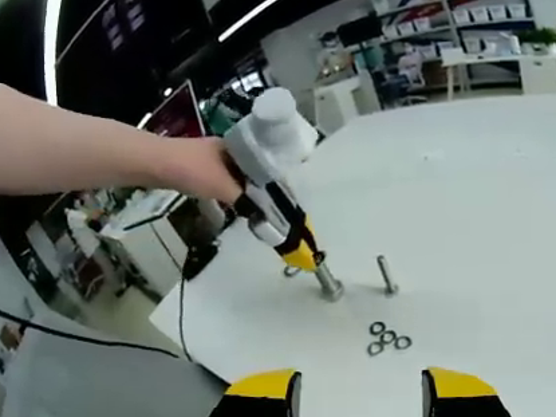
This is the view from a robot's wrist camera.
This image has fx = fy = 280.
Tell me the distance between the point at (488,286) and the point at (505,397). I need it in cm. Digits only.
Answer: 14.0
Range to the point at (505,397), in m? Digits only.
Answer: 0.141
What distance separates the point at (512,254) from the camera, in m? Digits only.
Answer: 0.261
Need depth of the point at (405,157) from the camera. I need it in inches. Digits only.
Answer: 25.4
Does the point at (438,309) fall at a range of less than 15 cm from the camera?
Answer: No.
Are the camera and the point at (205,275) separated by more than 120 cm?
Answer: No.
